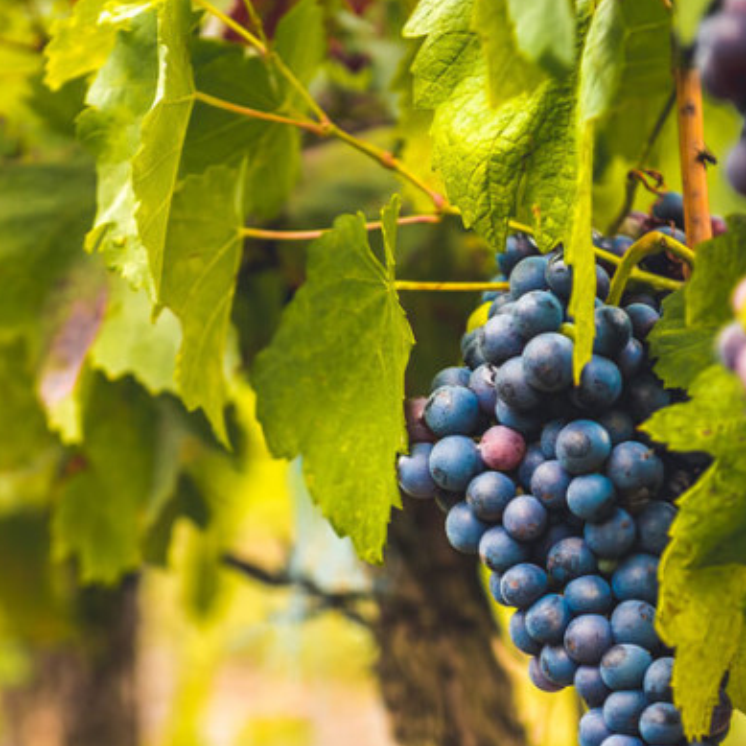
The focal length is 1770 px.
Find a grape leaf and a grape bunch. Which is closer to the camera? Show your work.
Grape leaf: pixel (342, 384), depth ≈ 57.8 cm
Grape bunch: pixel (570, 509), depth ≈ 49.8 cm
Comparison: 49.8 < 57.8
Closer: grape bunch
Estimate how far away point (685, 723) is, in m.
0.479
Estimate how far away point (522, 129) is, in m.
0.533
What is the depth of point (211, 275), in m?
0.614
